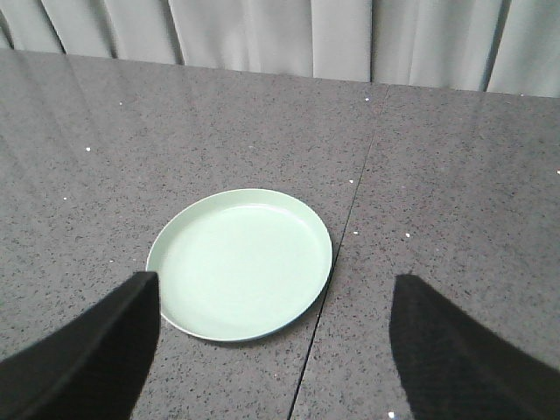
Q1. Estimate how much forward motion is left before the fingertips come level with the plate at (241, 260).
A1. 30.0 cm.

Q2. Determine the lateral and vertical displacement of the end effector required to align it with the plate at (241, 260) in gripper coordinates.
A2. Left 3.6 cm, then down 15.8 cm.

